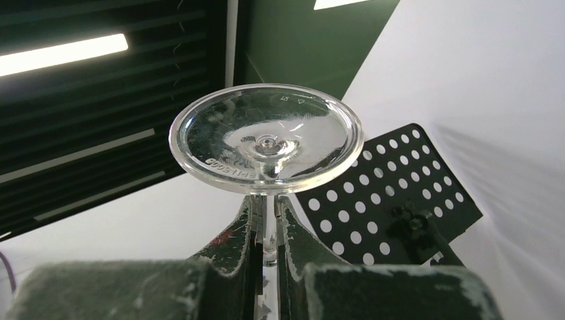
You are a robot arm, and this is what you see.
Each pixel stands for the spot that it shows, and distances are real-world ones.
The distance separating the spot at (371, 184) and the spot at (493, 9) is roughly 0.37 metres.
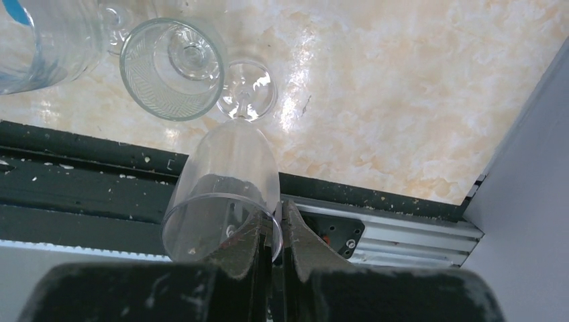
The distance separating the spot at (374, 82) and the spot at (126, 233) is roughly 0.36 metres.
